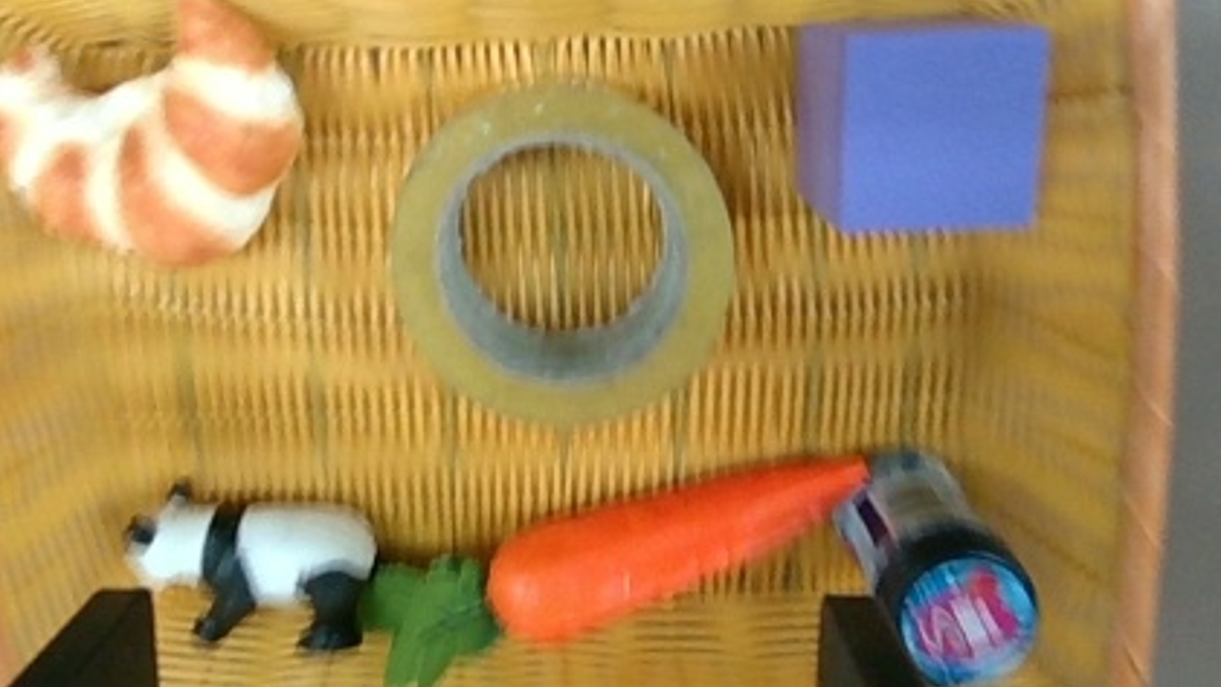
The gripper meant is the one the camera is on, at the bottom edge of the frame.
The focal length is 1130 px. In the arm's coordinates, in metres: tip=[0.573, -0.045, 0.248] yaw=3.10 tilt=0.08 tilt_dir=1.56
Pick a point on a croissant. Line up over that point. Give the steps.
Croissant: pixel (158, 166)
Going straight down, the gripper lands at: (527, 288)
Offset right in the image ≈ -0.113 m
Offset up in the image ≈ 0.052 m
Image right, in the arm's axes = (cos(yaw), sin(yaw)) = (cos(3.10), sin(3.10)) = (-0.999, 0.042)
Image up, in the arm's axes = (-sin(yaw), cos(yaw)) = (-0.042, -0.999)
Move = offset right · image right + offset up · image up = -0.113 · (-0.999, 0.042) + 0.052 · (-0.042, -0.999) = (0.111, -0.057) m
New position = tip + move = (0.573, -0.045) + (0.111, -0.057) = (0.684, -0.102) m
Length of the move = √(0.111² + (-0.057)²) = 0.125 m
Lined up before moving (within 0.02 m)? 0.125 ≥ 0.02, so no
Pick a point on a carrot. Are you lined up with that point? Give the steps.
Carrot: pixel (569, 572)
Going straight down, the gripper lands at: (527, 288)
Offset right in the image ≈ 0.013 m
Offset up in the image ≈ -0.097 m
Image right, in the arm's axes = (cos(yaw), sin(yaw)) = (cos(3.10), sin(3.10)) = (-0.999, 0.042)
Image up, in the arm's axes = (-sin(yaw), cos(yaw)) = (-0.042, -0.999)
Move = offset right · image right + offset up · image up = 0.013 · (-0.999, 0.042) + (-0.097) · (-0.042, -0.999) = (-0.009, 0.097) m
New position = tip + move = (0.573, -0.045) + (-0.009, 0.097) = (0.564, 0.052) m
Length of the move = √((-0.009)² + 0.097²) = 0.097 m
Lined up (within 0.02 m)? 0.097 ≥ 0.02, so no
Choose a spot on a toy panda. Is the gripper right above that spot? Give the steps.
Toy panda: pixel (262, 555)
Going straight down, the gripper lands at: (527, 288)
Offset right in the image ≈ -0.096 m
Offset up in the image ≈ -0.090 m
Image right, in the arm's axes = (cos(yaw), sin(yaw)) = (cos(3.10), sin(3.10)) = (-0.999, 0.042)
Image up, in the arm's axes = (-sin(yaw), cos(yaw)) = (-0.042, -0.999)
Move = offset right · image right + offset up · image up = -0.096 · (-0.999, 0.042) + (-0.090) · (-0.042, -0.999) = (0.100, 0.086) m
New position = tip + move = (0.573, -0.045) + (0.100, 0.086) = (0.673, 0.041) m
Length of the move = √(0.100² + 0.086²) = 0.132 m
Lined up (within 0.02 m)? 0.132 ≥ 0.02, so no
